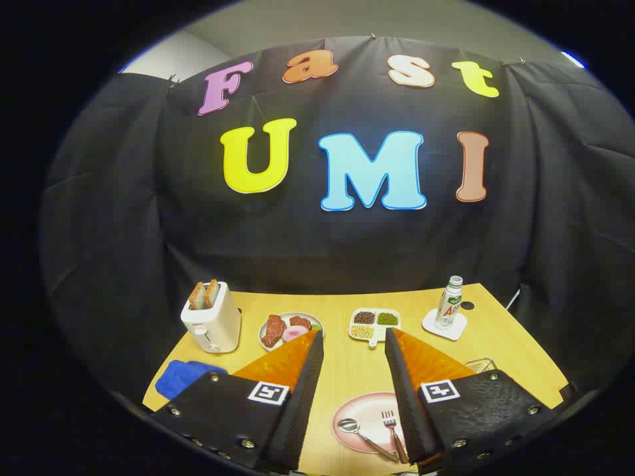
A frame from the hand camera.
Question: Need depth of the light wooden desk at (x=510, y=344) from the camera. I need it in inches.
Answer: 14.0 in

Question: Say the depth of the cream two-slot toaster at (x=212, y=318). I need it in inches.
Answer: 17.0 in

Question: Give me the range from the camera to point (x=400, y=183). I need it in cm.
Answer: 61.5 cm

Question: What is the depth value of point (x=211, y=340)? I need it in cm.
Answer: 44.2 cm

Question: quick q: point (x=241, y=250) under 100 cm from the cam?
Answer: Yes

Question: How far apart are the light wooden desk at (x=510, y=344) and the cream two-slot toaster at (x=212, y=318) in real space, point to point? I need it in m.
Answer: 0.845 m

